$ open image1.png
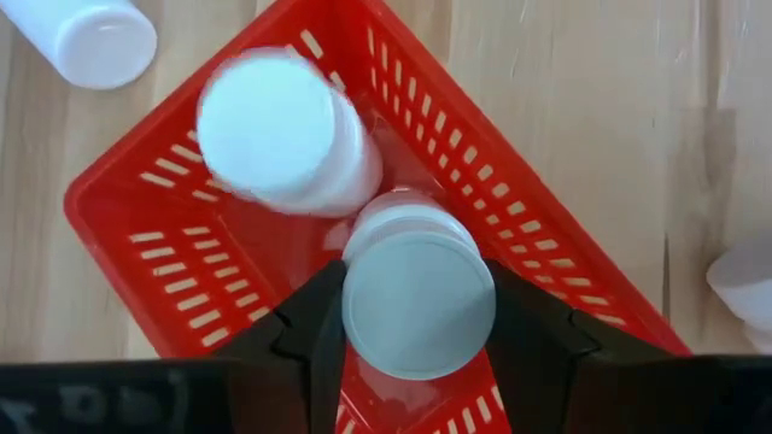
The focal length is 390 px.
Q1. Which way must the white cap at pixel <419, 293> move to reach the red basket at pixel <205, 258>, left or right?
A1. left

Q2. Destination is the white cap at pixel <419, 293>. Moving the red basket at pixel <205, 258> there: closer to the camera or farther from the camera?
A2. closer

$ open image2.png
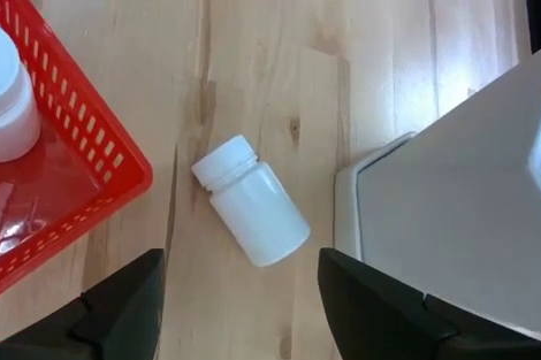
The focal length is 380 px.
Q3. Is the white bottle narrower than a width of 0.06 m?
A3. yes

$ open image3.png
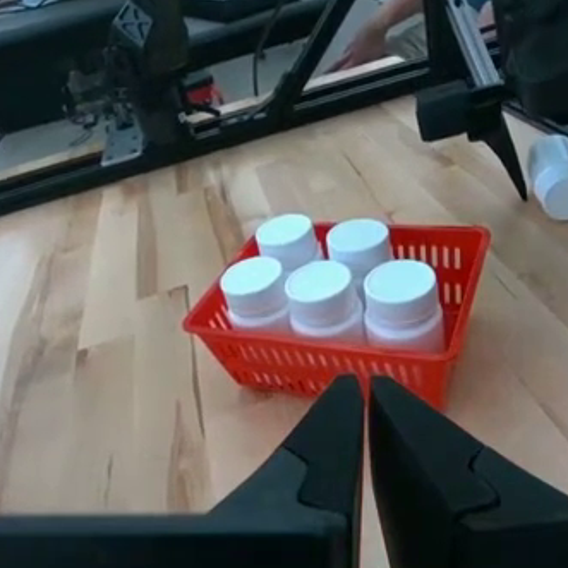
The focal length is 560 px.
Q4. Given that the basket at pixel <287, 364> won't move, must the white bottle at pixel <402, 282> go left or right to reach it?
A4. left

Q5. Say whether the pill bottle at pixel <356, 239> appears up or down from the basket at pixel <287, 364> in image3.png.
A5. up

